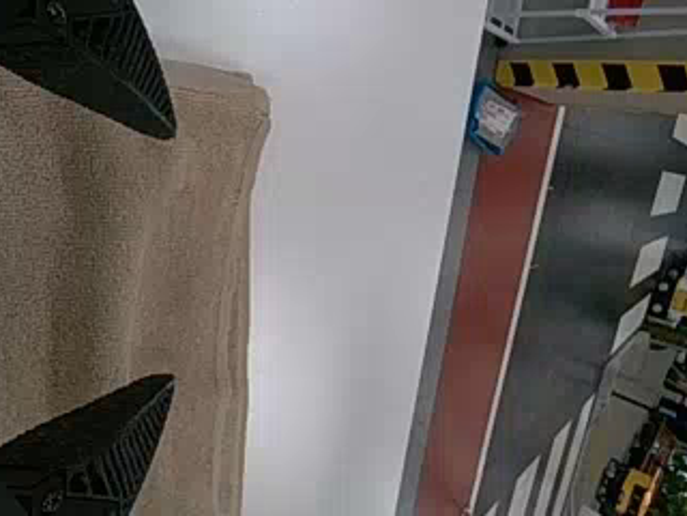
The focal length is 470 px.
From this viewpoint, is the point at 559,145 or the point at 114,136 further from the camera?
the point at 559,145

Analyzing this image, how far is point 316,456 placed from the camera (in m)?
0.441

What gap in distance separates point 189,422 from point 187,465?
0.033 m

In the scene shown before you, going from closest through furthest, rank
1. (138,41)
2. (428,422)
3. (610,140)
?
(138,41), (428,422), (610,140)

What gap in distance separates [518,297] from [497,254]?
57.8 cm

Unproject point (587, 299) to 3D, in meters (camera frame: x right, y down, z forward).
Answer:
(2.339, 0.402, 4.370)

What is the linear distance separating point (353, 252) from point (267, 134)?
0.482 ft

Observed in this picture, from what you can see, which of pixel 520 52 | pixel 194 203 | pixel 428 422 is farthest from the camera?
pixel 428 422

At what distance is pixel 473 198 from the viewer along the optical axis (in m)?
2.209

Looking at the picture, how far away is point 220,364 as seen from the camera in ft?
1.000

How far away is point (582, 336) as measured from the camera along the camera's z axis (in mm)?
4612

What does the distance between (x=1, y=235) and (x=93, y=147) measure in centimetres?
5.4

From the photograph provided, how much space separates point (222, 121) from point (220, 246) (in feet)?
0.239

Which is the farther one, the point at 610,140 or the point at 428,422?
the point at 610,140

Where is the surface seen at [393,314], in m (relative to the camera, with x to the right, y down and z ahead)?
(0.051, 0.057, 0.464)

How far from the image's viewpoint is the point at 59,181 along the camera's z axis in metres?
0.214

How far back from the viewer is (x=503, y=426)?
11.478 ft

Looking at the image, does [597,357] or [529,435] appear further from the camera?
[597,357]

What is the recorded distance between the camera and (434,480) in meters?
2.812

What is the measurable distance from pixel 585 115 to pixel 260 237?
3347mm

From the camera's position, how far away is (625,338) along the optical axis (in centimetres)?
660.1

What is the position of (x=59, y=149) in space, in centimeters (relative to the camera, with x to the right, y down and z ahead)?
(-12.6, -4.8, 20.8)

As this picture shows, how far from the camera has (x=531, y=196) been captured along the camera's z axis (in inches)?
107.24
